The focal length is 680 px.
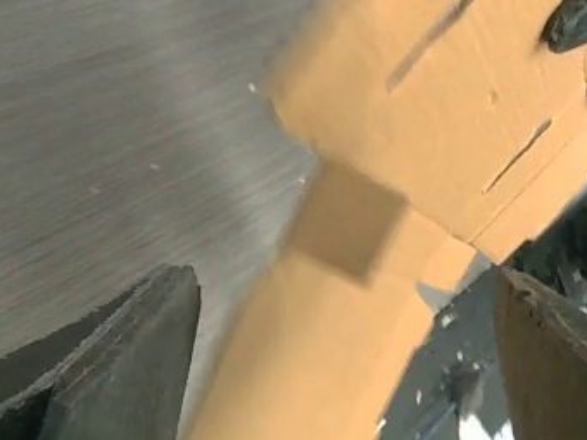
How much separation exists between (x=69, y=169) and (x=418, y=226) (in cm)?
19.3

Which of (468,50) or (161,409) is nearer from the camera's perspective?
(161,409)

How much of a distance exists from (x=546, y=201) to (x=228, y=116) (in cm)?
18.5

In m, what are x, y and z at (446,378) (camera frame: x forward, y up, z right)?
(0.469, -0.111, 0.107)

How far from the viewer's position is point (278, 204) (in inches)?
15.84

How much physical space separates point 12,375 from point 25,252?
0.800 feet

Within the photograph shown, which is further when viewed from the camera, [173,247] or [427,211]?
[173,247]

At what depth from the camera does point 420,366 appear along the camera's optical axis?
45.5 centimetres

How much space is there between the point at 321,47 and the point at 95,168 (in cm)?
23.9

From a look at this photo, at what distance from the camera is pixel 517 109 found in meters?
0.212

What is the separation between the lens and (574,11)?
18.4 centimetres

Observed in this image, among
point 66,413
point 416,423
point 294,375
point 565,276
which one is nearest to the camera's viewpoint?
point 66,413

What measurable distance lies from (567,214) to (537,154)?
1.107 feet

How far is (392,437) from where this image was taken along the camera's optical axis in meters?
0.434

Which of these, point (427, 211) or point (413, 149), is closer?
point (413, 149)

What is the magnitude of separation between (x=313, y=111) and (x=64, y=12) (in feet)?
0.812

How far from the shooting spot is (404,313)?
23.0cm

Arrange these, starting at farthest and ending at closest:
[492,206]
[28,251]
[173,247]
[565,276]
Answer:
[565,276]
[173,247]
[28,251]
[492,206]

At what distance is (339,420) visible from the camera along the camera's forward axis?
233 millimetres

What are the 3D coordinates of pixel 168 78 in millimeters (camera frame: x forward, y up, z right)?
(368, 76, -66)

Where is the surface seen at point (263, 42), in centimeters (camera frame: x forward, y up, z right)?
(40.7, 10.7, -1.7)

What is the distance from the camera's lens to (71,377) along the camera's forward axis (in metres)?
0.090

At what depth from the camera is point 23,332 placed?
0.315 metres
